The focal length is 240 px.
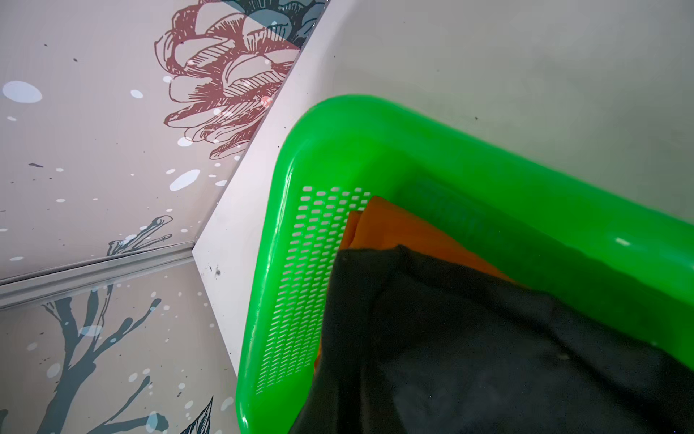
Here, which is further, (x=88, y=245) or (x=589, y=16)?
(x=88, y=245)

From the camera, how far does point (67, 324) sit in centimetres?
44.4

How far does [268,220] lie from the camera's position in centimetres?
17.3

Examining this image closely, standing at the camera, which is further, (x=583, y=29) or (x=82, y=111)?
(x=82, y=111)

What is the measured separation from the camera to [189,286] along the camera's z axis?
0.590m

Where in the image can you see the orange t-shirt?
[405, 229]

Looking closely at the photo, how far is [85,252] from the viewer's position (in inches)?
17.13

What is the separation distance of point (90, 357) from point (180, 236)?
0.242 meters

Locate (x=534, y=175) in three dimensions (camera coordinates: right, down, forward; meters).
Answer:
(0.066, -0.013, 0.085)

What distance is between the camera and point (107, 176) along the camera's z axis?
0.332 metres

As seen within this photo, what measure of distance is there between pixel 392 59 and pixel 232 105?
22.9cm

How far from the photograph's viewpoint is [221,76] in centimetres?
28.5

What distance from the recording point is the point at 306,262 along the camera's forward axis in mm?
204

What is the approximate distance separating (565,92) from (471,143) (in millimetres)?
99

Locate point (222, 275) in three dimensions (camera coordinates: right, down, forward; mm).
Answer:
(-246, 110, 481)

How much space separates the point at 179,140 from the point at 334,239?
28.3 centimetres

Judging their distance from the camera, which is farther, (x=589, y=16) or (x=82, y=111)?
(x=82, y=111)

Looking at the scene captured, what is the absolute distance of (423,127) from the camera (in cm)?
10.1
